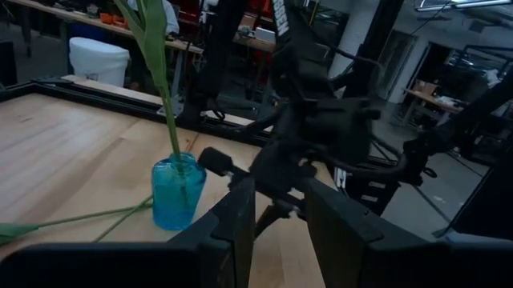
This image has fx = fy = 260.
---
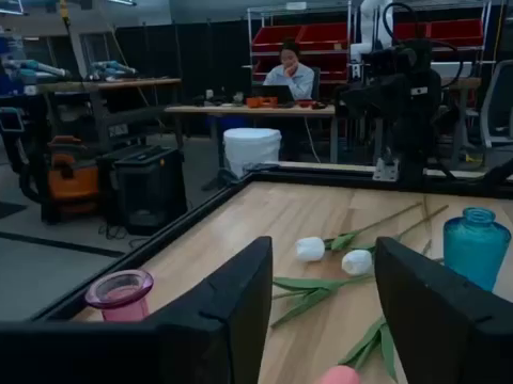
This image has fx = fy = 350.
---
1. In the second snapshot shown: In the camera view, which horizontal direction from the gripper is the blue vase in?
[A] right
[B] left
A
